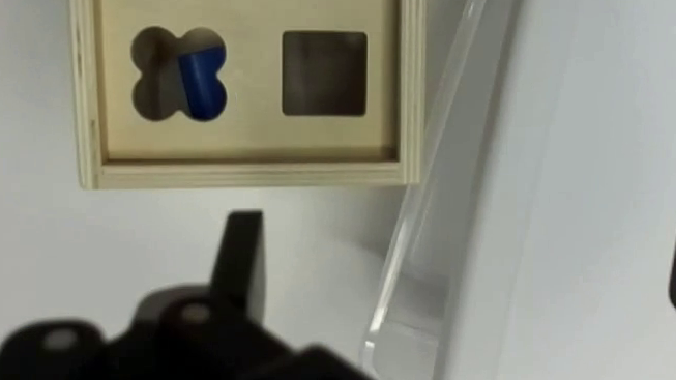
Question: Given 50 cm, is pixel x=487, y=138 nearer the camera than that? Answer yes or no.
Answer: yes

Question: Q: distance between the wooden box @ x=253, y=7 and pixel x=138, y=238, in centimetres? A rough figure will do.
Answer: 20 cm

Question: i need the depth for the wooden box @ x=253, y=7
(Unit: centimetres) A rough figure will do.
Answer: 30 cm

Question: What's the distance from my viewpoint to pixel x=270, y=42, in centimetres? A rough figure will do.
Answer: 31 cm

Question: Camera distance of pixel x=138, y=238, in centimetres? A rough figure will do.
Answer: 46 cm

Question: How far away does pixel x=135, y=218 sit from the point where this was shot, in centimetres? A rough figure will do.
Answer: 45 cm

